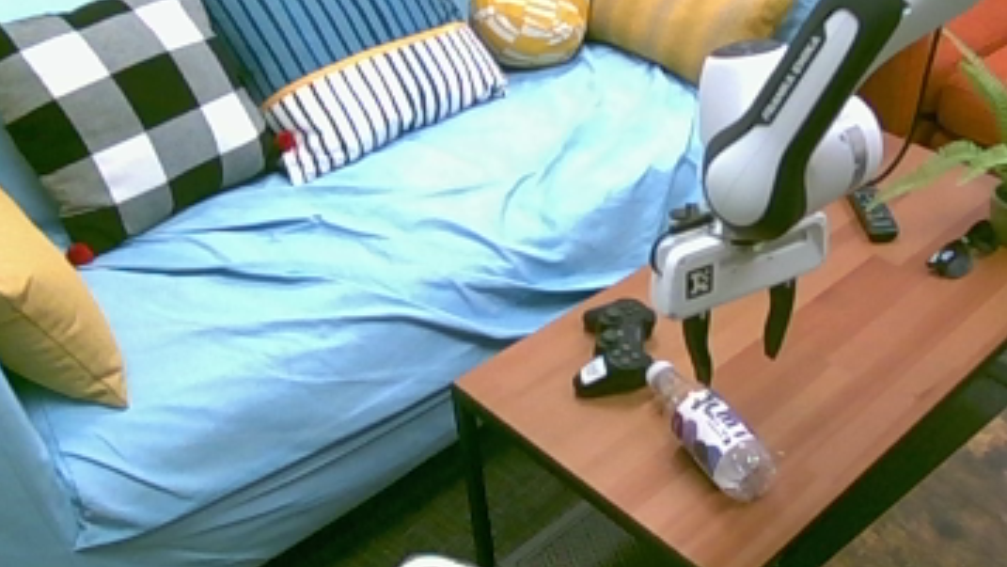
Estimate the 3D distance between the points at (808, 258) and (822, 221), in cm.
4.4
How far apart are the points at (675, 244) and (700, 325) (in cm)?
9.9
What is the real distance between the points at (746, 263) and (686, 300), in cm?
7.3
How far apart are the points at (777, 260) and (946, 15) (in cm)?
36.3
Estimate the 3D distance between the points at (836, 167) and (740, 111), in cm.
11.2
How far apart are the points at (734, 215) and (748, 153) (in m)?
0.055
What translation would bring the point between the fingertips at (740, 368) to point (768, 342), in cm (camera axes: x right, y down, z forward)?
3.1, -2.5, 1.5
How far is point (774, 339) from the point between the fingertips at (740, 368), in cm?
4.7
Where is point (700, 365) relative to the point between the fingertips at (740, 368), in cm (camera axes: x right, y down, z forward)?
-4.2, -0.7, -3.6
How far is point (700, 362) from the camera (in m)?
1.140
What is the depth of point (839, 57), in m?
0.829
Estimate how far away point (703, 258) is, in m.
1.064
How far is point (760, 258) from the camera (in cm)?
110.7
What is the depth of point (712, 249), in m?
1.065
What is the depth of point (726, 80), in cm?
99.4
